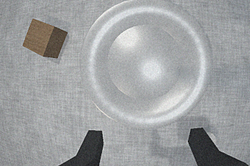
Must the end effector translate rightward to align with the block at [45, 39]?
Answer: No
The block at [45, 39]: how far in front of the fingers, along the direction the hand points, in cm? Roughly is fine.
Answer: The approach depth from the fingertips to the block at [45, 39] is about 20 cm.
